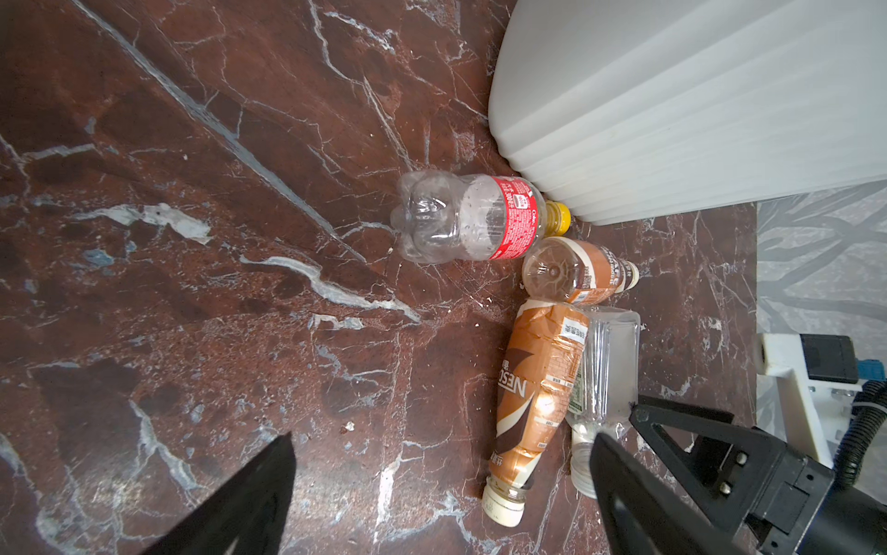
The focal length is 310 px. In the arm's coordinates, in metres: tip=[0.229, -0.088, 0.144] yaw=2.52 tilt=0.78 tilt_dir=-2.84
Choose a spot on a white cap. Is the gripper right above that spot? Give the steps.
White cap: pixel (503, 509)
Spot straight below the gripper: (334, 382)
Error right in the image: about 0.123 m
Error up in the image: about -0.096 m
Image right, in the arm's axes = (cos(yaw), sin(yaw)) = (cos(2.52), sin(2.52)) = (-0.813, 0.582)
Image up, in the arm's axes = (-sin(yaw), cos(yaw)) = (-0.582, -0.813)
Move = error right * image right + error up * image up = 0.123 * (-0.813, 0.582) + (-0.096) * (-0.582, -0.813) = (-0.044, 0.150) m
New position = tip + move = (0.229, -0.088) + (-0.044, 0.150) = (0.185, 0.062) m
Distance to move = sqrt((-0.044)^2 + 0.150^2) = 0.156 m
Lined up (within 0.02 m)? 0.156 >= 0.02, so no
